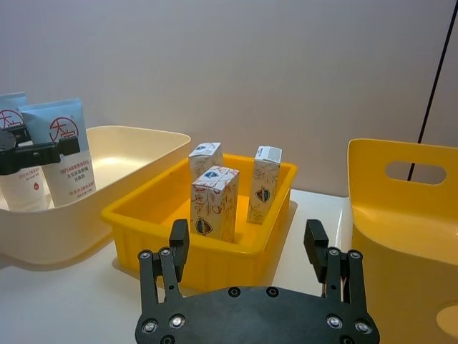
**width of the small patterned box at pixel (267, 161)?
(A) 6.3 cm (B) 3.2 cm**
(B) 3.2 cm

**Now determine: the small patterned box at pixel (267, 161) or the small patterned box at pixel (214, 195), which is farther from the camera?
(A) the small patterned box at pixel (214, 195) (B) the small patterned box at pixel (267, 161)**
(B) the small patterned box at pixel (267, 161)

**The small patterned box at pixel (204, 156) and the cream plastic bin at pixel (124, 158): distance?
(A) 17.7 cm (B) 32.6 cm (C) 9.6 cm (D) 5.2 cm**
(B) 32.6 cm

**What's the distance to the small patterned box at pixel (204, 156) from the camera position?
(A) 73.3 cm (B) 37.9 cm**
(B) 37.9 cm

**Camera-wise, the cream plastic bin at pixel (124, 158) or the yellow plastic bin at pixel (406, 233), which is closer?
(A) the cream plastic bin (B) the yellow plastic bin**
(B) the yellow plastic bin

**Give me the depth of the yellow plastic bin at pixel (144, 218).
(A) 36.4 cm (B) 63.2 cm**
(A) 36.4 cm

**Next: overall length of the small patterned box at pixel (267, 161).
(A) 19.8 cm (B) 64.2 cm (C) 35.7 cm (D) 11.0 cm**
(D) 11.0 cm

